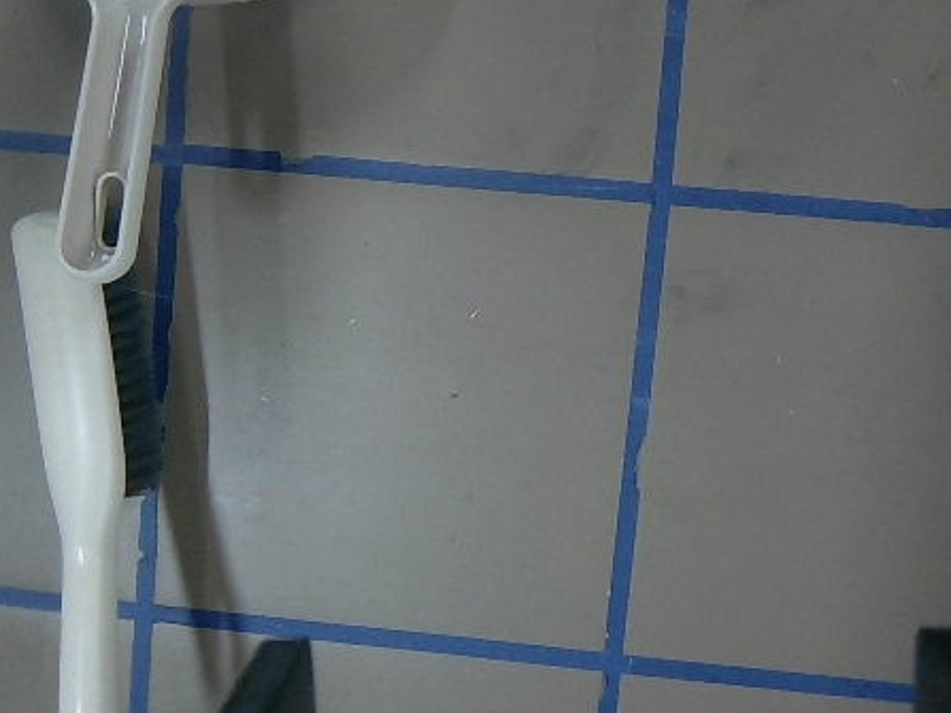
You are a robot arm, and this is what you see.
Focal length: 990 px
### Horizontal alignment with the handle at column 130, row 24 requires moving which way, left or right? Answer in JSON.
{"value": "left"}

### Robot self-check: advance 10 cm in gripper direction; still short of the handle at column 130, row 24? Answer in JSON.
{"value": true}

